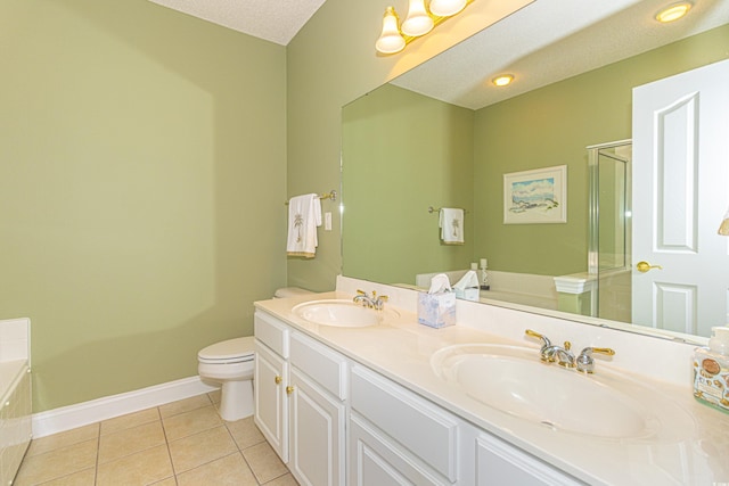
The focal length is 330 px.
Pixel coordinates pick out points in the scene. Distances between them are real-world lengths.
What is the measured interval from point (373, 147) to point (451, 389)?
1418mm

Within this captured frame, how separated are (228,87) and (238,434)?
7.66 ft

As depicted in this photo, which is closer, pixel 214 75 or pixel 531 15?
pixel 531 15

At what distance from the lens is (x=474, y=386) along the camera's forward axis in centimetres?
93

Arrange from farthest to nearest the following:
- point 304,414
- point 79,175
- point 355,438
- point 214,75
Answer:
point 214,75 > point 79,175 > point 304,414 > point 355,438

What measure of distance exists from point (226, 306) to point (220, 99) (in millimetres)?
1522

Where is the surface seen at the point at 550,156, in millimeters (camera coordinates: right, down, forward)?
(607, -282, 1084)

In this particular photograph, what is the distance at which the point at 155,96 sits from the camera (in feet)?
7.18

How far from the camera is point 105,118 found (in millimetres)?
2039

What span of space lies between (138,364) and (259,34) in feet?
8.20

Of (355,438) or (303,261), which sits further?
(303,261)

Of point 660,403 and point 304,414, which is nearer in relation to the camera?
point 660,403

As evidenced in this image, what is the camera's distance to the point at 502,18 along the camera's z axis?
1.17 m

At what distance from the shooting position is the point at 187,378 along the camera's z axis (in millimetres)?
2330

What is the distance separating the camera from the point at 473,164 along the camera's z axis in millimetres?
1331

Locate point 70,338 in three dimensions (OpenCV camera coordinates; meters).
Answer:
(-1.74, 0.57, 1.97)

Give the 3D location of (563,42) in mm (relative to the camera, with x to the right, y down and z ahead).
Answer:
(631, -636, 1055)

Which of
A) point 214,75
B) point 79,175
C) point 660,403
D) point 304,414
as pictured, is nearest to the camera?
point 660,403

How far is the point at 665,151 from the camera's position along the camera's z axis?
84 centimetres

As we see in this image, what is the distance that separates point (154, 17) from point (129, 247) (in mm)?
1513

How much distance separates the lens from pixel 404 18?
5.12ft

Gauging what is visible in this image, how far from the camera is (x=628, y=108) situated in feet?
2.98

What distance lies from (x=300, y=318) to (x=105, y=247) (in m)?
1.46
